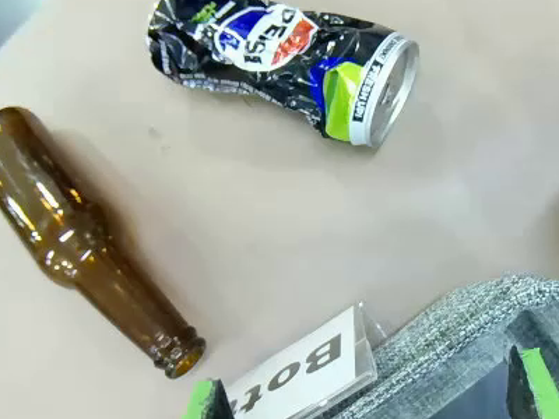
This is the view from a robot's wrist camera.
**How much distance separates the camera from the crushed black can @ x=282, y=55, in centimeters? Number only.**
22.7

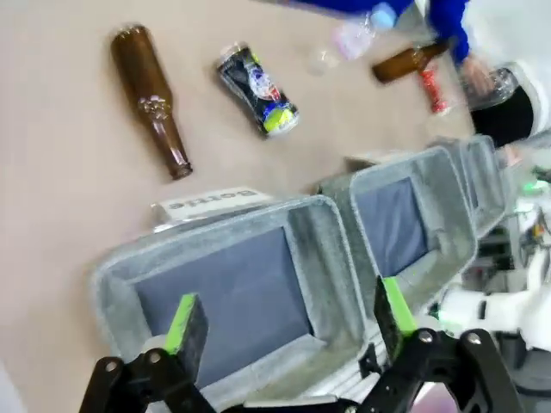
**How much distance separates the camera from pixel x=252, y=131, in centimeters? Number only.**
41.8

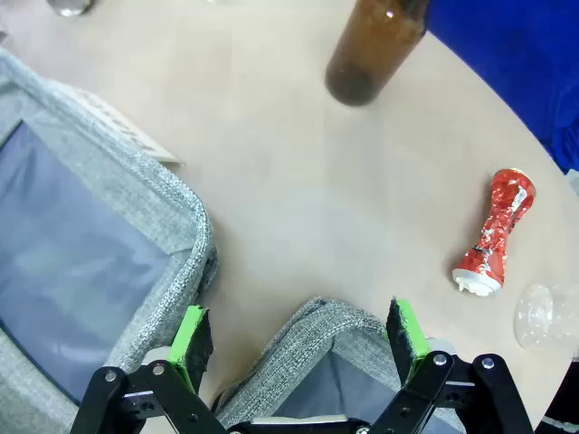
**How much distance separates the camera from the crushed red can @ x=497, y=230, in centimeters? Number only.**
25.3

